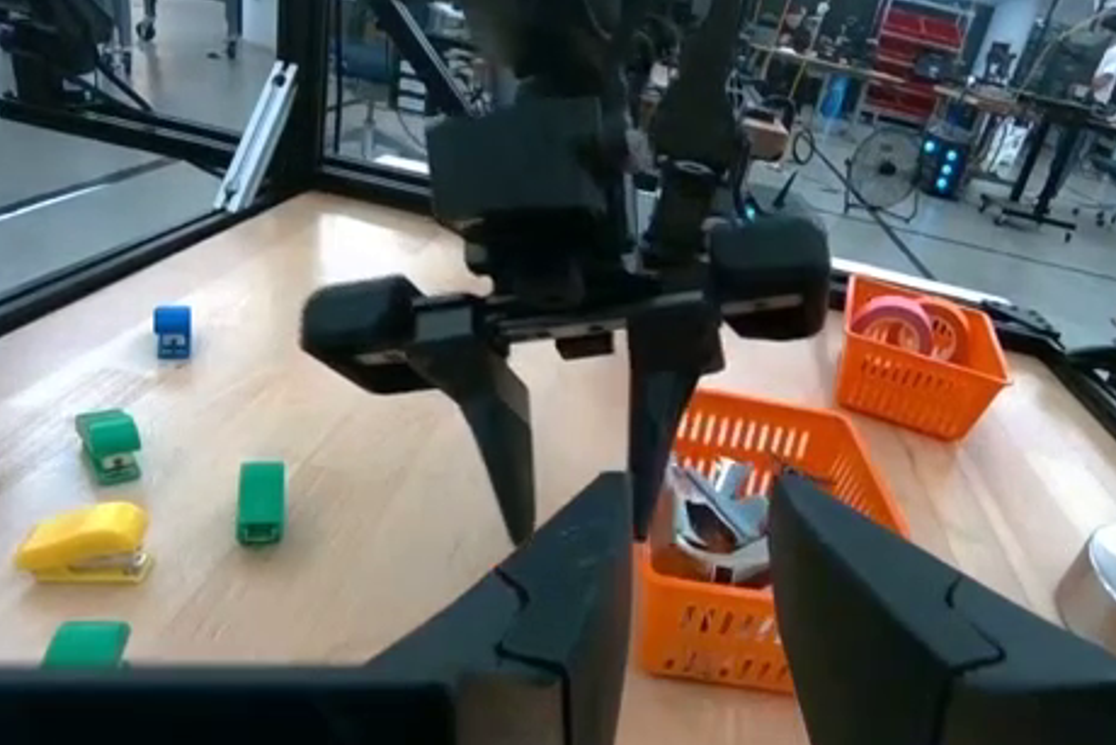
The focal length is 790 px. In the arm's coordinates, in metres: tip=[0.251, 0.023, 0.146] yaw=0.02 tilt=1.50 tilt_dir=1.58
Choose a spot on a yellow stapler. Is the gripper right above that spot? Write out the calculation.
Yellow stapler: pixel (81, 547)
Where the gripper would land: below the image
Error right in the image: about -0.178 m
Error up in the image: about 0.129 m
Image right, in the arm's axes = (cos(yaw), sin(yaw)) = (cos(0.02), sin(0.02)) = (1.000, 0.020)
Image up, in the arm's axes = (-sin(yaw), cos(yaw)) = (-0.020, 1.000)
Move = error right * image right + error up * image up = -0.178 * (1.000, 0.020) + 0.129 * (-0.020, 1.000) = (-0.181, 0.125) m
Goal = tip + move = (0.251, 0.023) + (-0.181, 0.125) = (0.070, 0.148) m
Distance to move = sqrt((-0.181)^2 + 0.125^2) = 0.220 m
Lined up (within 0.02 m)? 0.220 >= 0.02, so no
